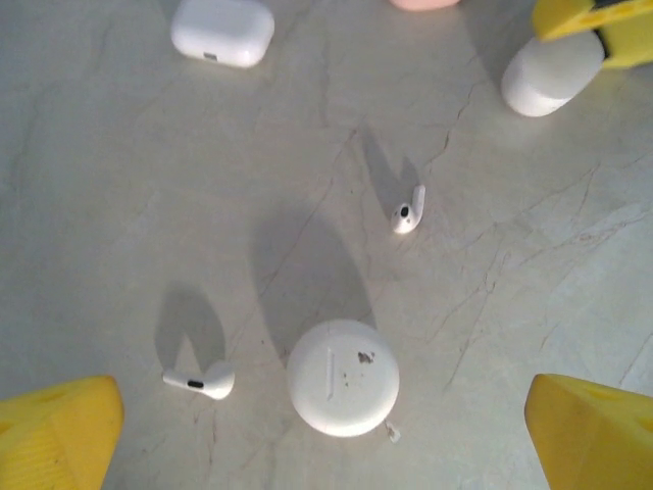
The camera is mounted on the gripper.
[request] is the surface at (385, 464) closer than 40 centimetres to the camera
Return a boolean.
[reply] true
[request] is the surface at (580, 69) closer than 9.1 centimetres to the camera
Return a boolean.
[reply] false
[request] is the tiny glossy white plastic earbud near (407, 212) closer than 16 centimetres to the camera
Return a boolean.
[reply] false
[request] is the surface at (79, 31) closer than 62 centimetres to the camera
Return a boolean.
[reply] true
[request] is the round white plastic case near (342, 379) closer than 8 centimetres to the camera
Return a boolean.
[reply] false
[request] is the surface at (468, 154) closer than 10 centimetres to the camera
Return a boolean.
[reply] false
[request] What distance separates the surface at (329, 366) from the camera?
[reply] 16.9 centimetres
